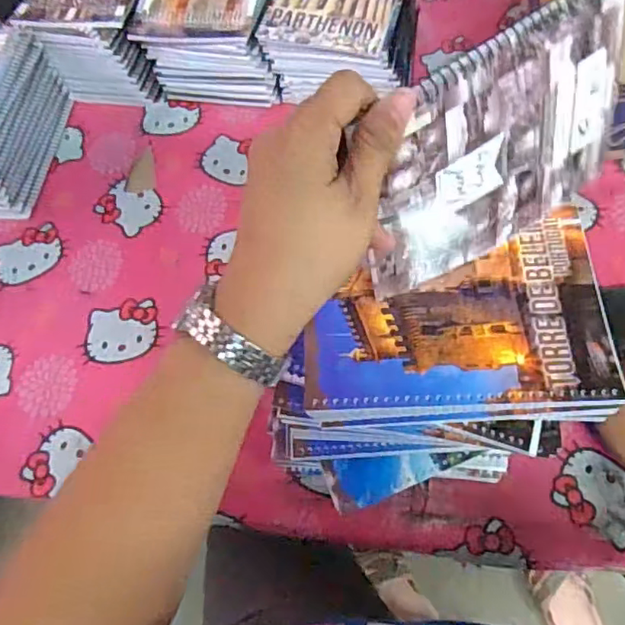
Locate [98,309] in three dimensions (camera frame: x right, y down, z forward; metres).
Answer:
(-0.240, -0.003, 0.672)

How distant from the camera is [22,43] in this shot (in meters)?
0.709

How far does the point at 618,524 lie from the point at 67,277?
62.9cm

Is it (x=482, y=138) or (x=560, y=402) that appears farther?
(x=560, y=402)

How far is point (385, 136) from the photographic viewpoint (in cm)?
26.9

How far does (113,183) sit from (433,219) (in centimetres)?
51.9

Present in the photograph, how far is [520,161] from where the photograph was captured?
1.178ft

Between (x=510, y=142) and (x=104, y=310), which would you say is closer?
(x=510, y=142)

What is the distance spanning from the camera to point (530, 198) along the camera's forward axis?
0.389m

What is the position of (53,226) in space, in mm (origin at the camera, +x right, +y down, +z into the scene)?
(-316, -105, 729)

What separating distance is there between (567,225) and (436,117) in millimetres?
167

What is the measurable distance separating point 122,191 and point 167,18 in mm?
215

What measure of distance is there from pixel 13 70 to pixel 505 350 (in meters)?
0.654

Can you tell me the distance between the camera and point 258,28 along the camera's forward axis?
0.683m

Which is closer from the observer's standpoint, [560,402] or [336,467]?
[560,402]

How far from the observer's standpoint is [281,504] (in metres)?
0.560

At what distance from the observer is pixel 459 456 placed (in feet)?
1.510

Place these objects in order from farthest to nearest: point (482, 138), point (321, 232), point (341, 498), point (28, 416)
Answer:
point (28, 416)
point (341, 498)
point (482, 138)
point (321, 232)

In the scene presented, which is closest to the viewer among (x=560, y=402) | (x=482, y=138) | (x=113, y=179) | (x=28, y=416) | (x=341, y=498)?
(x=482, y=138)

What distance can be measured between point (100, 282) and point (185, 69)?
29.7 centimetres

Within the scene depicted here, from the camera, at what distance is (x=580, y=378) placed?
36.5 cm

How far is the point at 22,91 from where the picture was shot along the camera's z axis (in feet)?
2.343

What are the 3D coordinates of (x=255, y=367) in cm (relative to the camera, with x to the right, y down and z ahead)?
(-2.6, 2.5, 27.1)
